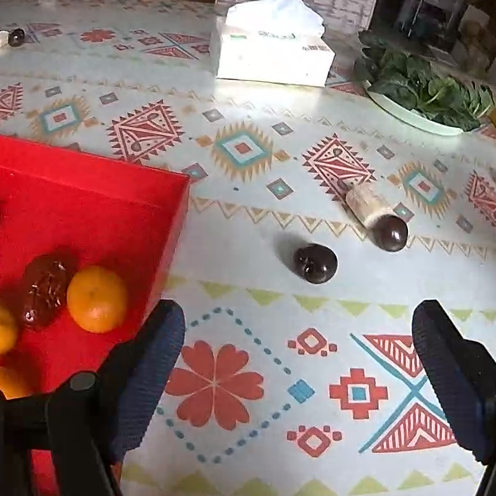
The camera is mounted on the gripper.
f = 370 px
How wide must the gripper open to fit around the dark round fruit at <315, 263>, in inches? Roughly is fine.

1 in

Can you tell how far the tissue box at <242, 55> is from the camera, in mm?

382 mm

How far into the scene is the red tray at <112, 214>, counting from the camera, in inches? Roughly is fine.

9 in

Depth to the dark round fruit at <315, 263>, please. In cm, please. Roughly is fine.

23 cm

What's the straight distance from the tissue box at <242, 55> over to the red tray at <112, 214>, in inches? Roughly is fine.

9 in

